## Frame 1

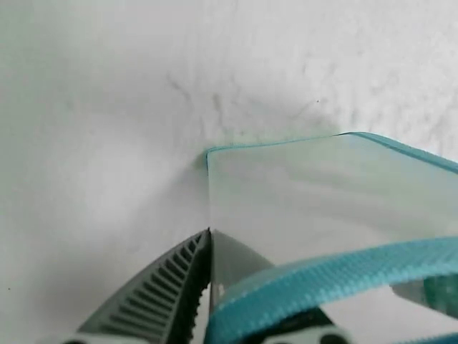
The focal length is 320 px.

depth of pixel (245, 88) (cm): 26.4
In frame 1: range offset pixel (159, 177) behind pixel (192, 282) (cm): 15.8
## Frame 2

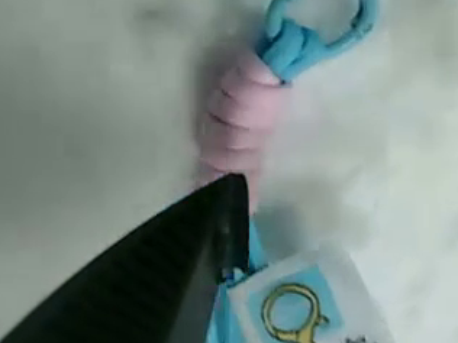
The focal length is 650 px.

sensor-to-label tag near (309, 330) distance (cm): 15.4
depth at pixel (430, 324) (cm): 18.0
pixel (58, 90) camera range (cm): 15.0
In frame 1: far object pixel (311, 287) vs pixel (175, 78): pixel (175, 78)
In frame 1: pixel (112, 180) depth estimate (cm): 26.8
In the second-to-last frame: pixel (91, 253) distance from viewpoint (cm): 27.1
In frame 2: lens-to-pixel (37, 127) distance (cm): 15.4
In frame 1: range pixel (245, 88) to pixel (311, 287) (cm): 20.9
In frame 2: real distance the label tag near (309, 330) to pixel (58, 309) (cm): 6.9
